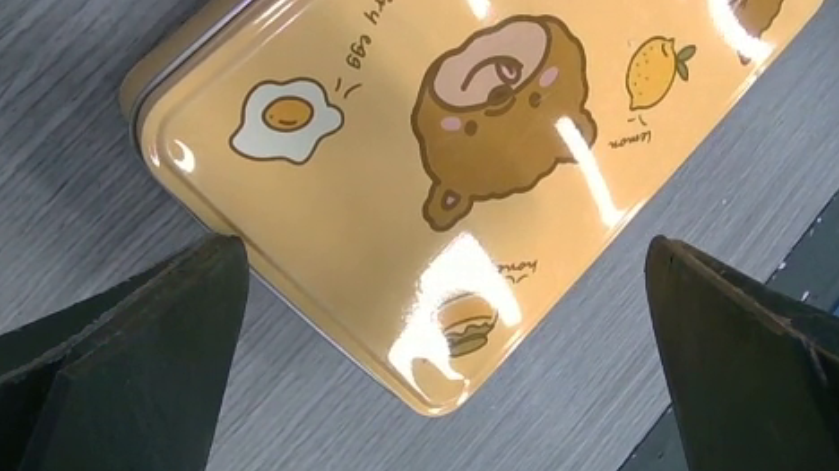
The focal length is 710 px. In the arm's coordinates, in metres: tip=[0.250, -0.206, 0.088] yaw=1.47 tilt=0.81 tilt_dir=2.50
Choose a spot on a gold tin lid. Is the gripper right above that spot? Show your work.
Gold tin lid: pixel (432, 102)
Where the gripper would land: (402, 222)
Offset right in the image ≈ 0.006 m
Offset up in the image ≈ 0.028 m
Image right, in the arm's axes = (cos(yaw), sin(yaw)) = (cos(1.47), sin(1.47)) = (0.101, 0.995)
Image up, in the arm's axes = (-sin(yaw), cos(yaw)) = (-0.995, 0.101)
Move = offset right × image right + offset up × image up = 0.006 × (0.101, 0.995) + 0.028 × (-0.995, 0.101) = (-0.027, 0.009) m
Goal = tip + move = (0.250, -0.206) + (-0.027, 0.009) = (0.223, -0.197) m
Length of the move = √((-0.027)² + 0.009²) = 0.028 m
Lined up (within 0.02 m)? 0.028 ≥ 0.02, so no
